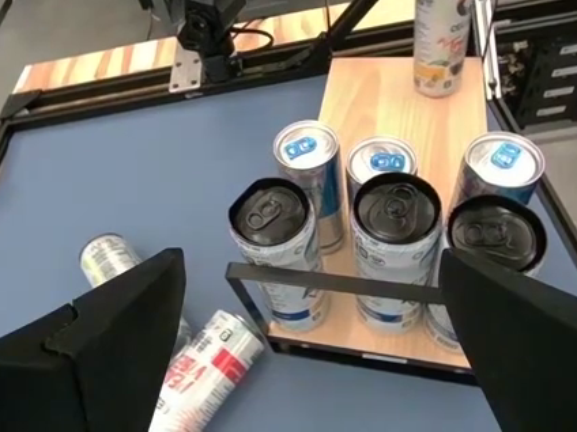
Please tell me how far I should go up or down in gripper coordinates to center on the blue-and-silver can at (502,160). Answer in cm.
3 down
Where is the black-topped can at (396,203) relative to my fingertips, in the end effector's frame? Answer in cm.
7 right, 5 down, 16 forward
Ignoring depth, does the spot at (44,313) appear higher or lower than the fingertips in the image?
Lower
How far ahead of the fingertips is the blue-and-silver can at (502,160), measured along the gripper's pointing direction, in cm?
20
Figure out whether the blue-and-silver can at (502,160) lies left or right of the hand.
right
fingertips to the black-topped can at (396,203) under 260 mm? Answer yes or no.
Yes
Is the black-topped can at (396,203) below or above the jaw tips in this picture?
Above
